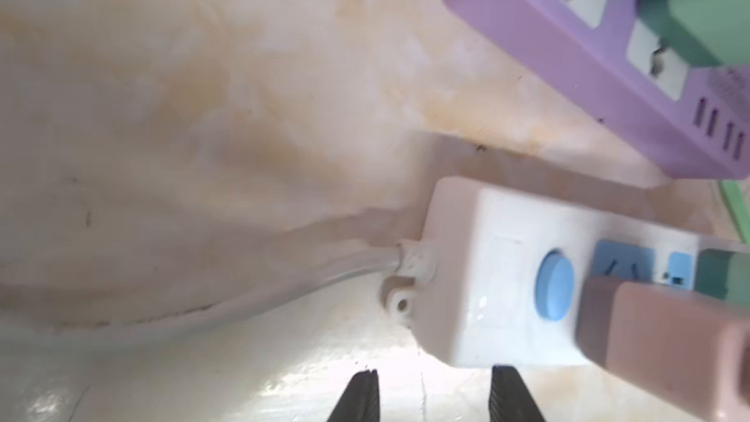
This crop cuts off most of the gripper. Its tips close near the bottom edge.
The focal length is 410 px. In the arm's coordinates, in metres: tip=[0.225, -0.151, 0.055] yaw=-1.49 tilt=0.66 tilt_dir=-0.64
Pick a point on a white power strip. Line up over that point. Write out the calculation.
White power strip: pixel (479, 295)
Spot straight below the gripper: (364, 328)
Offset right in the picture ≈ 0.024 m
Offset up in the picture ≈ 0.015 m
Picture right, in the arm's axes = (cos(yaw), sin(yaw)) = (cos(-1.49), sin(-1.49)) = (0.081, -0.997)
Picture up, in the arm's axes = (-sin(yaw), cos(yaw)) = (0.997, 0.081)
Move = offset right × picture right + offset up × picture up = 0.024 × (0.081, -0.997) + 0.015 × (0.997, 0.081) = (0.017, -0.023) m
Goal = tip + move = (0.225, -0.151) + (0.017, -0.023) = (0.242, -0.174) m
Length of the move = √(0.017² + (-0.023)²) = 0.029 m
Already lined up (within 0.02 m)? 0.029 ≥ 0.02, so no
